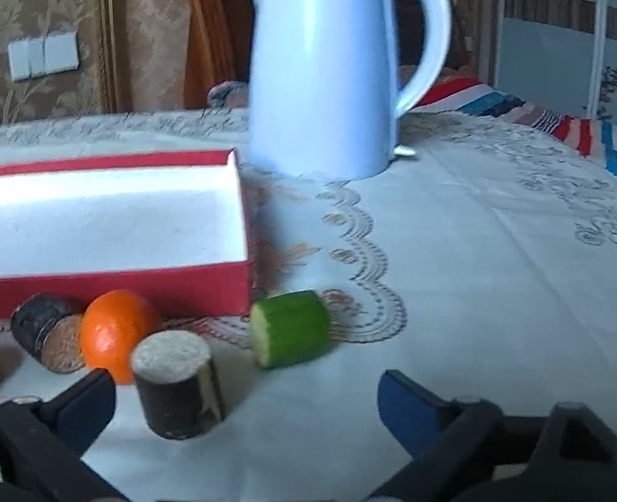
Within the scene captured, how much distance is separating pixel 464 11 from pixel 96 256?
290.2cm

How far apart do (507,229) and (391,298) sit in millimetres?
160

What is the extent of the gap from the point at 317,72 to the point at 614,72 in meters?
3.41

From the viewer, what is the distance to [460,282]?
29.9 cm

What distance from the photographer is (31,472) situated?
2.32 inches

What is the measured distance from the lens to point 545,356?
0.772 feet

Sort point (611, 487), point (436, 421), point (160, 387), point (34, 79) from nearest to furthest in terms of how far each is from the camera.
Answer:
point (611, 487) < point (436, 421) < point (160, 387) < point (34, 79)

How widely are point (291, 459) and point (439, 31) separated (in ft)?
1.38

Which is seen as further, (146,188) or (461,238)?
(146,188)

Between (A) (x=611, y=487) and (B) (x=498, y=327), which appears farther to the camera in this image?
(B) (x=498, y=327)

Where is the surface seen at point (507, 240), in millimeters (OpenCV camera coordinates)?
(162, -9, 357)

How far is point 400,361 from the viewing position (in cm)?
23.0

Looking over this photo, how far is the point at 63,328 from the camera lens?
0.19 metres

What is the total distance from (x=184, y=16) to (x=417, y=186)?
3.693ft

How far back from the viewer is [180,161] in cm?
39.5

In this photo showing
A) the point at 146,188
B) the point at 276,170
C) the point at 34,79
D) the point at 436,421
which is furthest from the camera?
the point at 34,79

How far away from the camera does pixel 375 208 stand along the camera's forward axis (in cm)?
39.2

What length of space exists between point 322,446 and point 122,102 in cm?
121.1

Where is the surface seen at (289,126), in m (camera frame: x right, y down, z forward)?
(-0.017, -0.119, 0.442)

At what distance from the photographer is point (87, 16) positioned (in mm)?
985

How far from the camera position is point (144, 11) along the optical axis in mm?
1147

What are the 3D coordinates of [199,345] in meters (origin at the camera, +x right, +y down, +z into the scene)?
(-0.043, 0.038, 0.183)

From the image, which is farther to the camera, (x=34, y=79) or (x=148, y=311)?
(x=34, y=79)
